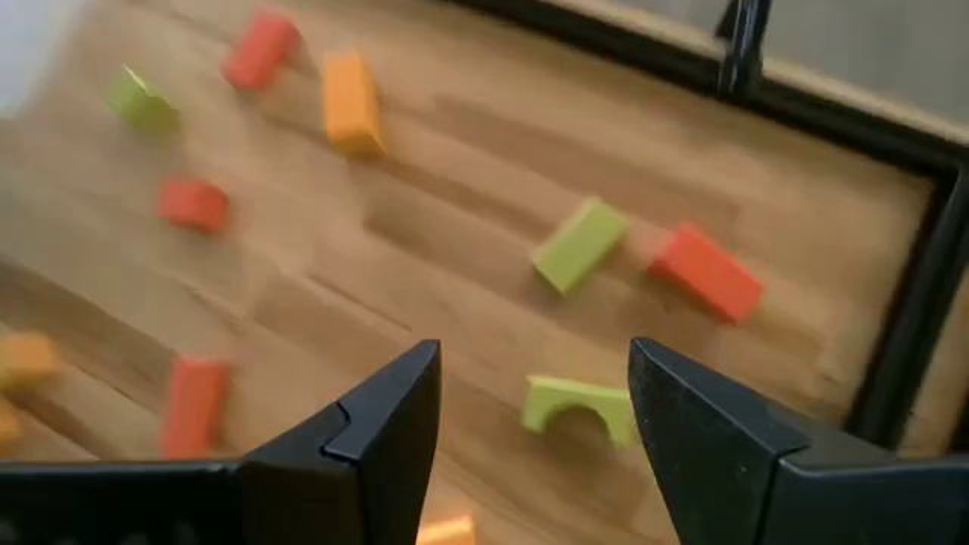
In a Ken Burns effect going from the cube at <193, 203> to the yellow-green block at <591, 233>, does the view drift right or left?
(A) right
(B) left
(A)
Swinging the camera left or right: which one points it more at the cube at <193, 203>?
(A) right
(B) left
(B)
